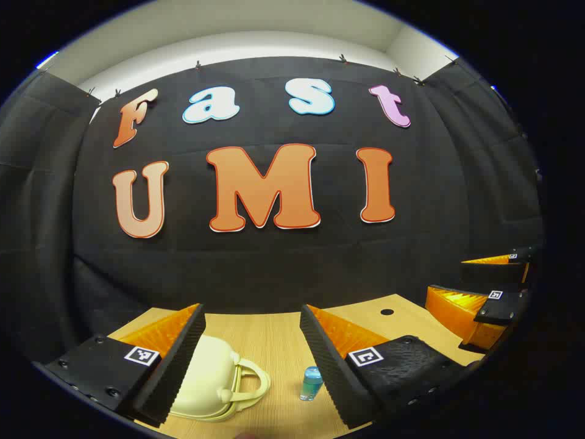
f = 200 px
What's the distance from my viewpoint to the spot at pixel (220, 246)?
It's 0.653 m away.

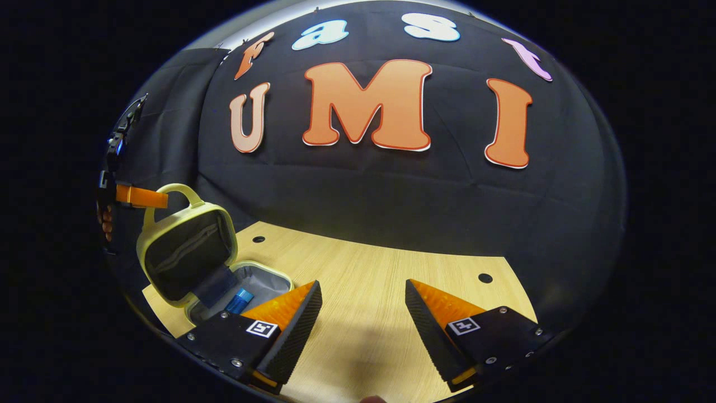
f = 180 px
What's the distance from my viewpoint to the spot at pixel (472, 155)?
It's 0.375 m away.

